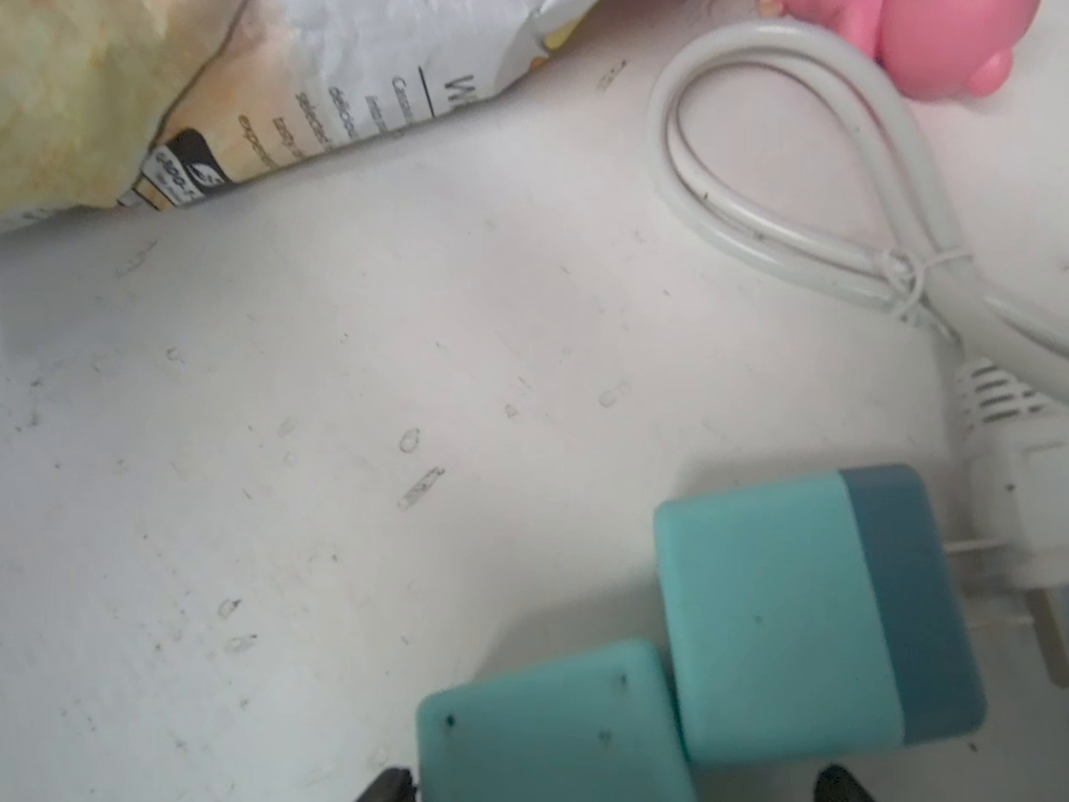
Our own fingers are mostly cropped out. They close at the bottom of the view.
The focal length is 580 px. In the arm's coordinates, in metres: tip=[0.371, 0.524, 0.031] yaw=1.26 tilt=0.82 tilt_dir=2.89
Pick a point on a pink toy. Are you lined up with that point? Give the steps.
Pink toy: at (935, 15)
Where the gripper would land if lowered straight down: (609, 794)
Offset right in the picture ≈ 0.076 m
Offset up in the picture ≈ 0.147 m
Picture right, in the arm's axes = (cos(yaw), sin(yaw)) = (cos(1.26), sin(1.26)) = (0.306, 0.952)
Picture up, in the arm's axes = (-sin(yaw), cos(yaw)) = (-0.952, 0.306)
Move = offset right * picture right + offset up * picture up = 0.076 * (0.306, 0.952) + 0.147 * (-0.952, 0.306) = (-0.117, 0.117) m
Goal = tip + move = (0.371, 0.524) + (-0.117, 0.117) = (0.254, 0.641) m
Length of the move = sqrt((-0.117)^2 + 0.117^2) = 0.165 m
Lined up (within 0.02 m)? 0.165 >= 0.02, so no
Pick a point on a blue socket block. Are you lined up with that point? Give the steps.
Blue socket block: at (821, 651)
Where the gripper would land if lowered straight down: (609, 794)
Offset right in the picture ≈ 0.033 m
Offset up in the picture ≈ 0.020 m
Picture right, in the arm's axes = (cos(yaw), sin(yaw)) = (cos(1.26), sin(1.26)) = (0.306, 0.952)
Picture up, in the arm's axes = (-sin(yaw), cos(yaw)) = (-0.952, 0.306)
Move = offset right * picture right + offset up * picture up = 0.033 * (0.306, 0.952) + 0.020 * (-0.952, 0.306) = (-0.009, 0.038) m
Goal = tip + move = (0.371, 0.524) + (-0.009, 0.038) = (0.362, 0.562) m
Length of the move = sqrt((-0.009)^2 + 0.038^2) = 0.039 m
Lined up (within 0.02 m)? 0.039 >= 0.02, so no
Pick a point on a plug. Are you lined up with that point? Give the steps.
Plug: at (1049, 515)
Where the gripper would land if lowered straight down: (609, 794)
Offset right in the picture ≈ 0.083 m
Offset up in the picture ≈ 0.043 m
Picture right, in the arm's axes = (cos(yaw), sin(yaw)) = (cos(1.26), sin(1.26)) = (0.306, 0.952)
Picture up, in the arm's axes = (-sin(yaw), cos(yaw)) = (-0.952, 0.306)
Move = offset right * picture right + offset up * picture up = 0.083 * (0.306, 0.952) + 0.043 * (-0.952, 0.306) = (-0.016, 0.092) m
Goal = tip + move = (0.371, 0.524) + (-0.016, 0.092) = (0.355, 0.616) m
Length of the move = sqrt((-0.016)^2 + 0.092^2) = 0.093 m
Lined up (within 0.02 m)? 0.093 >= 0.02, so no
